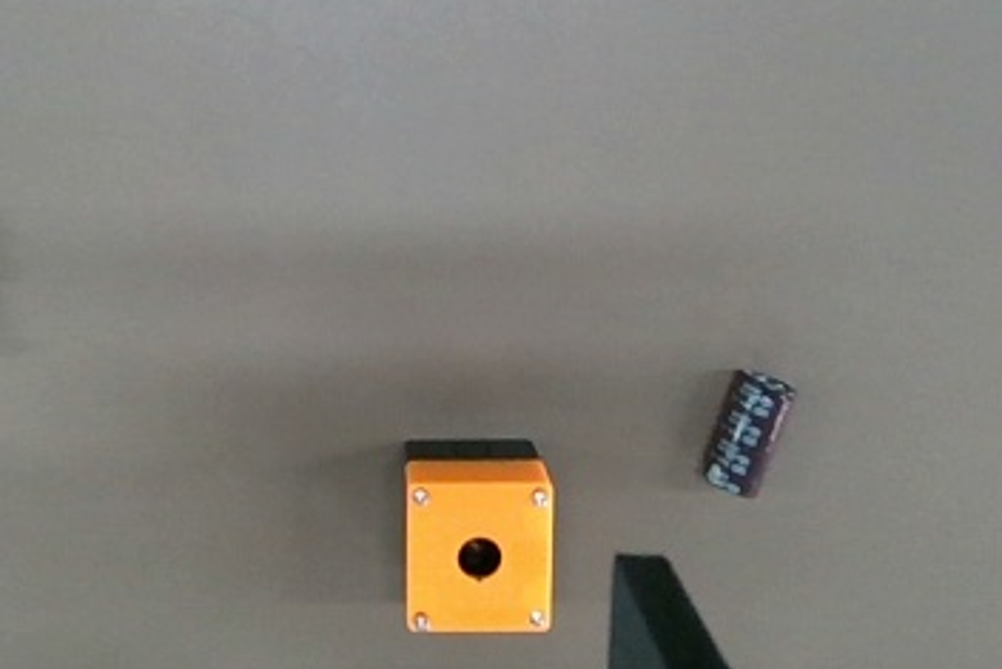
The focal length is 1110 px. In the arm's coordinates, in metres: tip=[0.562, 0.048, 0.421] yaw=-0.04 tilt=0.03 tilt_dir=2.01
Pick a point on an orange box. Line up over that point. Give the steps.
Orange box: at (473, 496)
Going straight down, the gripper lands at: (356, 224)
Gap right in the image ≈ 0.057 m
Gap up in the image ≈ -0.131 m
Image right, in the arm's axes = (cos(yaw), sin(yaw)) = (cos(-0.04), sin(-0.04)) = (0.999, -0.040)
Image up, in the arm's axes = (-sin(yaw), cos(yaw)) = (0.040, 0.999)
Move = gap right × image right + gap up × image up = 0.057 × (0.999, -0.040) + (-0.131) × (0.040, 0.999) = (0.052, -0.133) m
Goal = tip + move = (0.562, 0.048) + (0.052, -0.133) = (0.614, -0.085) m
Length of the move = √(0.052² + (-0.133)²) = 0.143 m
Lined up before moving (within 0.02 m)? 0.143 ≥ 0.02, so no
